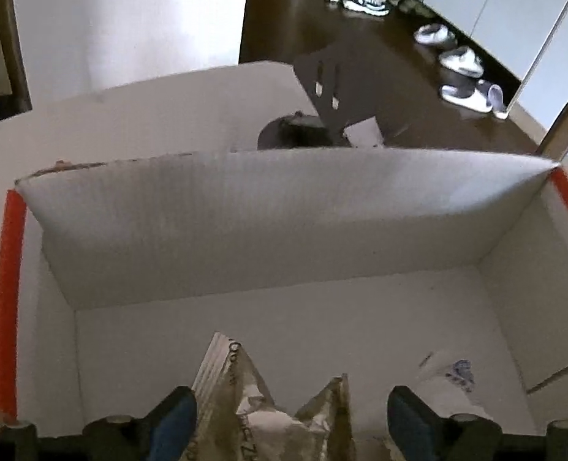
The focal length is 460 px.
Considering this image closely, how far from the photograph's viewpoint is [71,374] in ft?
0.679

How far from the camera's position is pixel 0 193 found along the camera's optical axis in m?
0.291

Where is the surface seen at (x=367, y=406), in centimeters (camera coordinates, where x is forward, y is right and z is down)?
(23.9, 4.7, 9.8)

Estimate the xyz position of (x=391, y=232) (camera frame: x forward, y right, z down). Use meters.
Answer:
(0.255, 0.061, 0.001)

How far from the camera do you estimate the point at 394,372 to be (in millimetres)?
256

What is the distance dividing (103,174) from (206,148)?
17.4 centimetres

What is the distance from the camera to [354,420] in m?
0.233

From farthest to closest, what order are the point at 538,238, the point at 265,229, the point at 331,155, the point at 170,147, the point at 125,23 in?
1. the point at 125,23
2. the point at 170,147
3. the point at 538,238
4. the point at 265,229
5. the point at 331,155

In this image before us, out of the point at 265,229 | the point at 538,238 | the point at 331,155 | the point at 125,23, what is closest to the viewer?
the point at 331,155

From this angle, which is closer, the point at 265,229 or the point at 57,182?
the point at 57,182

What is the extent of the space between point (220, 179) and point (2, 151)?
0.237 meters

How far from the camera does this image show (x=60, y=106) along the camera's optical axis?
0.351m

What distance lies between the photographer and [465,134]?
5.564ft

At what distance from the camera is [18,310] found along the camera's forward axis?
14.2 cm

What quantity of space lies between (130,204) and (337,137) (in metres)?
0.156

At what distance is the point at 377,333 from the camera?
0.270 meters

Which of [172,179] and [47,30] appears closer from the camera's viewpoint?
[172,179]

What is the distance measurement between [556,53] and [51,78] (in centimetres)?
175.2

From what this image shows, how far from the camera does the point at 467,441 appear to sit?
3.21 inches

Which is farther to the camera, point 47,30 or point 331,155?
point 47,30

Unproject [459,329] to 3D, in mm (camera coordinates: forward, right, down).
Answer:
(280, 115, 63)

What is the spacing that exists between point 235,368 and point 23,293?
3.92 inches

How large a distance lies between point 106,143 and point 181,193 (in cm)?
17.6
